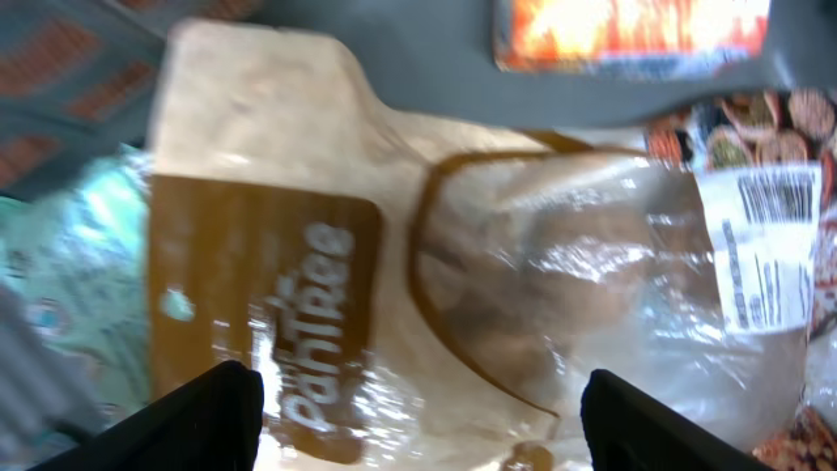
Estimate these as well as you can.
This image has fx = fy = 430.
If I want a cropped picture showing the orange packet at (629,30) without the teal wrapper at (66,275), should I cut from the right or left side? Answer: left
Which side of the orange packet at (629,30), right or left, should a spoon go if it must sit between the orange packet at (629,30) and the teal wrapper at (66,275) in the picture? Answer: left
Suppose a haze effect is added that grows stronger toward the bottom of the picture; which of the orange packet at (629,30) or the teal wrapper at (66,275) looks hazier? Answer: the teal wrapper
